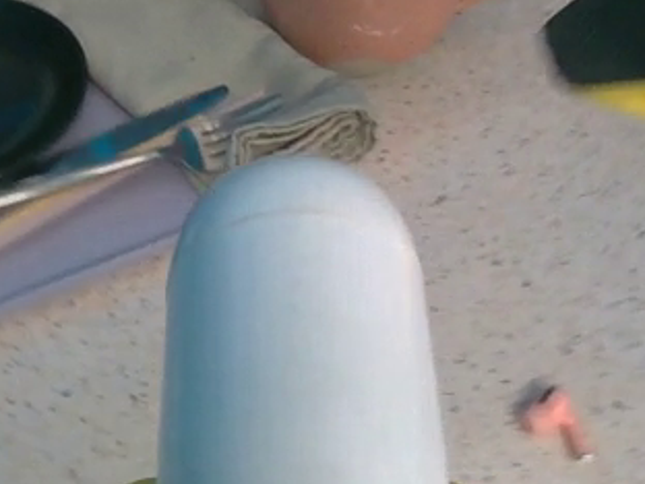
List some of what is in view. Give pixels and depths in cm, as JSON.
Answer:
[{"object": "white charging case", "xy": [292, 418], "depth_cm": 5.6}]

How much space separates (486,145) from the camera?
43.9 cm

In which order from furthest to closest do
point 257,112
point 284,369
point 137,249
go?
point 257,112
point 137,249
point 284,369

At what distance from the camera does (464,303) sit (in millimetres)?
375

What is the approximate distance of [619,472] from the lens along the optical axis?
333 mm

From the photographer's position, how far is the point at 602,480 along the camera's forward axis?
12.97 inches

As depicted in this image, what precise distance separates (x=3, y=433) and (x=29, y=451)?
0.014 meters

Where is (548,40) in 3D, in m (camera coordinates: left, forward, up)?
(-0.038, 0.136, 0.034)

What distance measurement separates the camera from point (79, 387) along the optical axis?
330 mm

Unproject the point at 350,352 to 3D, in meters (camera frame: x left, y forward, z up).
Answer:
(-0.002, 0.059, -0.008)

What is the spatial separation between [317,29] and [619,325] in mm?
206

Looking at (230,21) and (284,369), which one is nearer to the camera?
(284,369)

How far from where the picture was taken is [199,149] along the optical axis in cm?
38.0

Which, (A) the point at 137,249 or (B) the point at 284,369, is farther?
(A) the point at 137,249

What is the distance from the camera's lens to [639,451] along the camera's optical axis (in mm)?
339

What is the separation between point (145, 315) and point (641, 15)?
0.878 ft

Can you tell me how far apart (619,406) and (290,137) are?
18.5 cm

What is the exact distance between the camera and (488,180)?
0.423 metres
